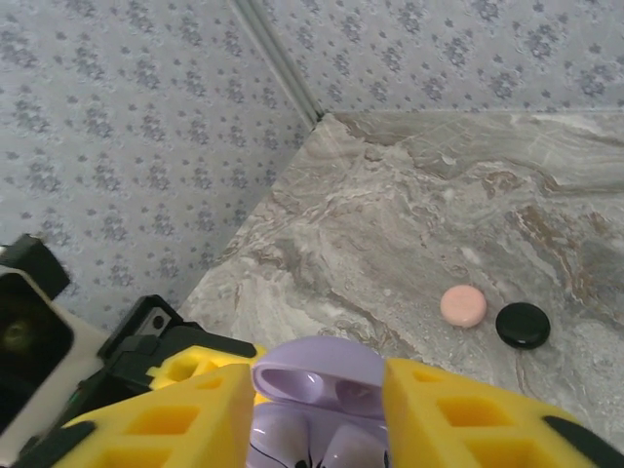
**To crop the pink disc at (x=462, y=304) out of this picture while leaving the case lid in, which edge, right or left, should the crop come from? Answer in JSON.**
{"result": "right"}

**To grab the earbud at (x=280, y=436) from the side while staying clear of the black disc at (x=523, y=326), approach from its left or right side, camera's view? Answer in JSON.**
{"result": "left"}

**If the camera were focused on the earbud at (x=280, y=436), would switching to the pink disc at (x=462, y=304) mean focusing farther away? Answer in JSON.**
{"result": "yes"}

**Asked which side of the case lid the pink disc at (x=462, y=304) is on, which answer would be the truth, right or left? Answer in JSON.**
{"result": "right"}

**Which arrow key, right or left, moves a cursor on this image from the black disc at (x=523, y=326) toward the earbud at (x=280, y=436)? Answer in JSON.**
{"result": "left"}

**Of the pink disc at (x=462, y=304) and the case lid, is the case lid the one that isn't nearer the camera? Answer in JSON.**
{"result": "no"}

